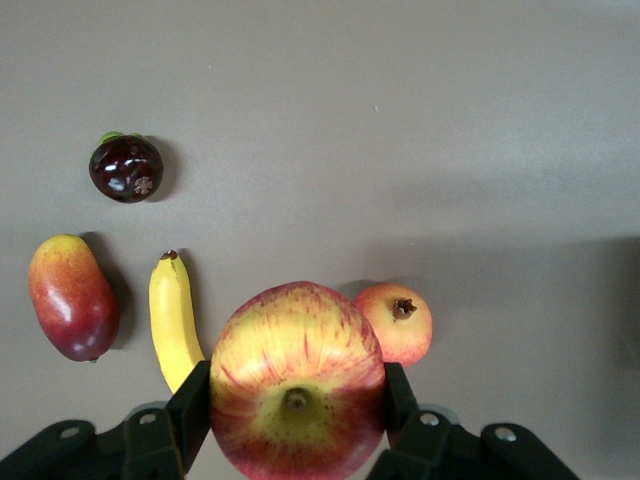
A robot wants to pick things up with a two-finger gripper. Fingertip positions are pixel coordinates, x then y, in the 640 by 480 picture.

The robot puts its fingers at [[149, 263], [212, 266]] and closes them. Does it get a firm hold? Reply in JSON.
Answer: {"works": false, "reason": "off_balance"}

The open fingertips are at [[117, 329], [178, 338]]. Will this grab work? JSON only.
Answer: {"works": false, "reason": "finger_hits_object"}

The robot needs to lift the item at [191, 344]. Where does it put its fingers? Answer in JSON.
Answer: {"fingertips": [[141, 305], [215, 325]]}

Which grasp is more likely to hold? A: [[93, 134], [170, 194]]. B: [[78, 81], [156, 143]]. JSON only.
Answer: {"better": "A", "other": "finger_hits_object"}

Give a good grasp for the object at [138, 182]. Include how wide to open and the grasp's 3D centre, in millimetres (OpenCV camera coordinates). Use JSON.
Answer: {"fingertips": [[132, 214], [136, 123]], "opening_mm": 83, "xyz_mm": [-175, -69, 357]}

